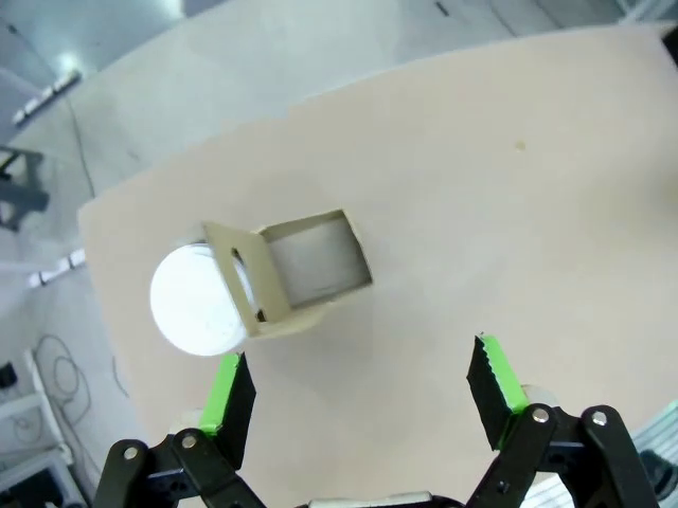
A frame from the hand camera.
- Work out whether the surface at (566,440) or the surface at (385,64) is the more distant one. Tell me briefly.
- the surface at (385,64)
- Report the depth value at the surface at (207,17). Tell me briefly.
- Approximately 1427 mm.
- Who's closer to the camera, the surface at (351,258) or the surface at (207,33)? Tell me briefly.
- That would be the surface at (351,258).
- Is the gap between the camera and the surface at (305,472) smaller than 780 mm?
- Yep
